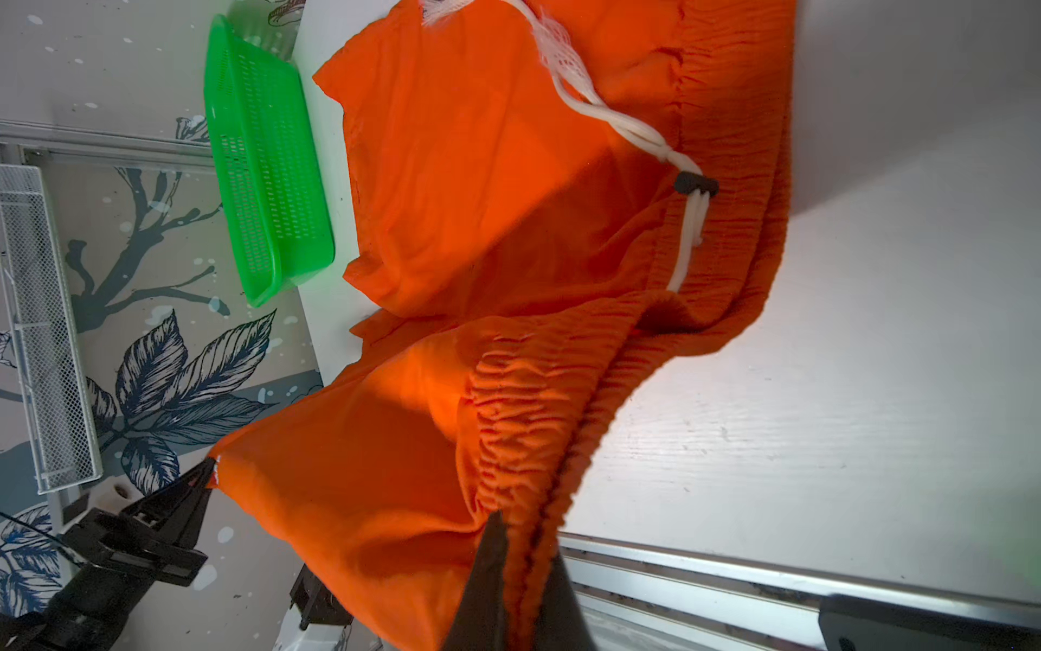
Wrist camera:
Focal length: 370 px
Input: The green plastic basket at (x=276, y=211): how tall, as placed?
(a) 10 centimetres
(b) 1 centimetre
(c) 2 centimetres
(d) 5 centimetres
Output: (a) 10 centimetres
